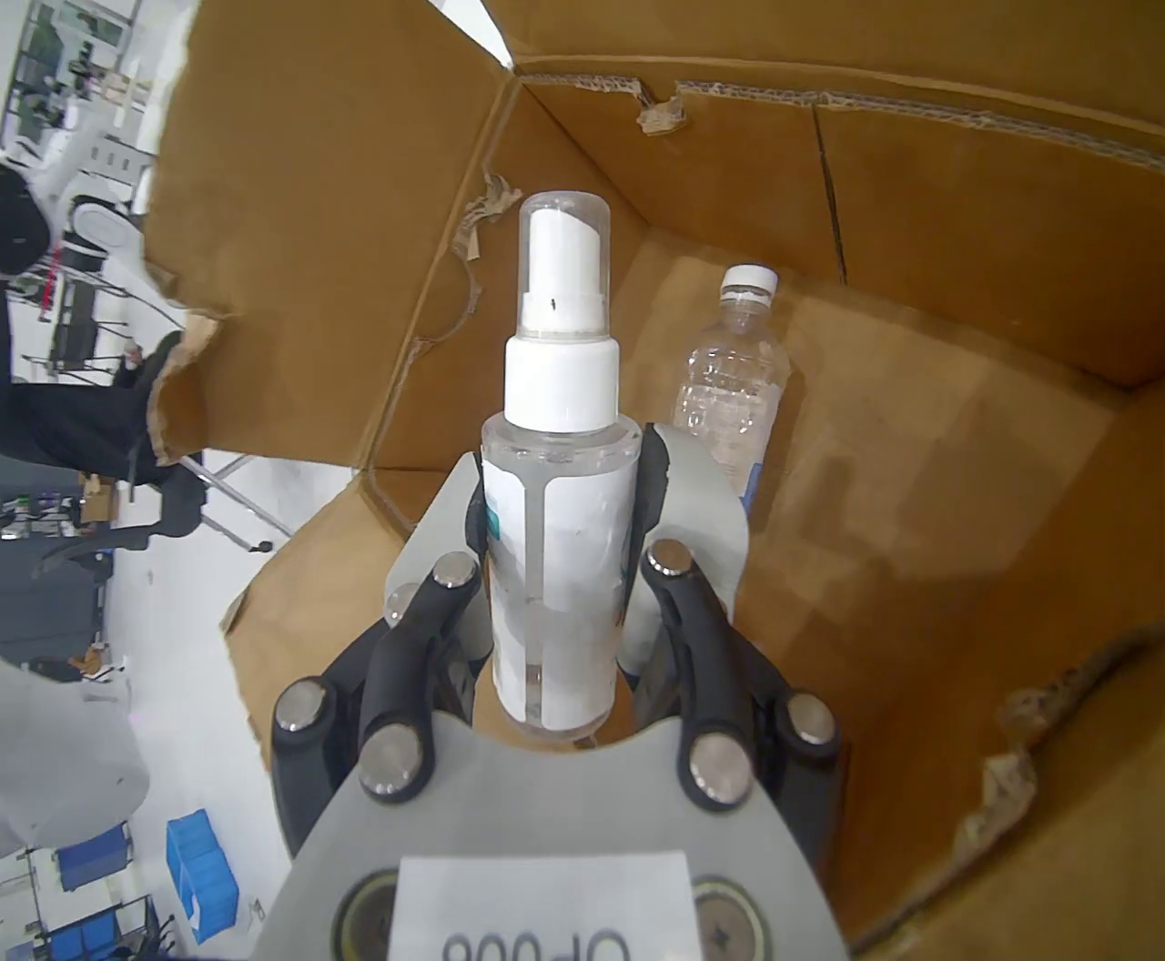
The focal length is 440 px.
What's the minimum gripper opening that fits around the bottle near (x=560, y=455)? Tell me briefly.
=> Roughly 3.6 cm.
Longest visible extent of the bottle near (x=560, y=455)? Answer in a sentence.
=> I make the bottle near (x=560, y=455) about 13.8 cm.
